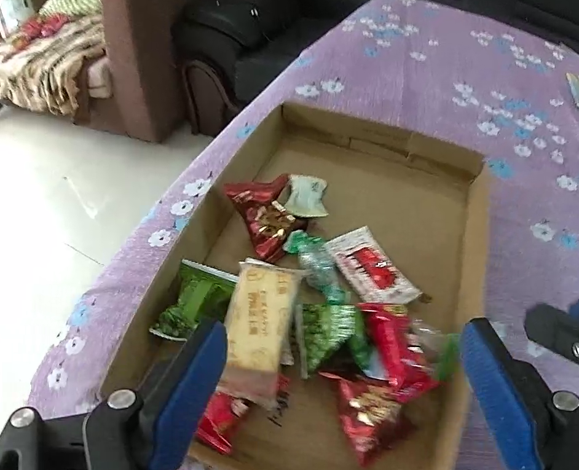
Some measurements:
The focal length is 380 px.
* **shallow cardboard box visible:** yes
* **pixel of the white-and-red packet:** 374,266
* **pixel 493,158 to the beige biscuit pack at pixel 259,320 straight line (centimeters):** 30.0
